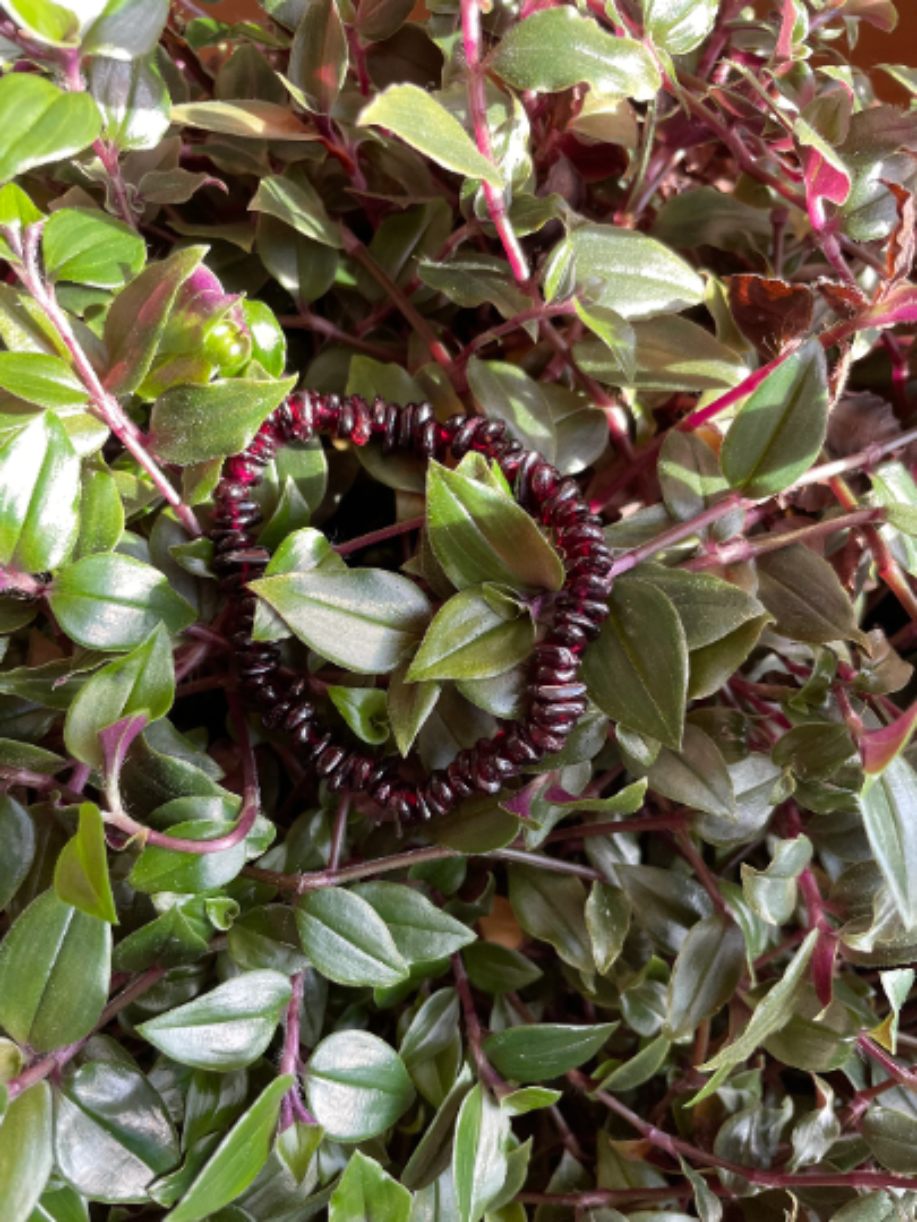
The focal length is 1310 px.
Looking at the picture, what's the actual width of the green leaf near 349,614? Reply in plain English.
Edge to edge, the green leaf near 349,614 spans 1.6 cm.
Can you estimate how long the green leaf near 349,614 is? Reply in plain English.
The physical length of the green leaf near 349,614 comes to roughly 2.9 cm.
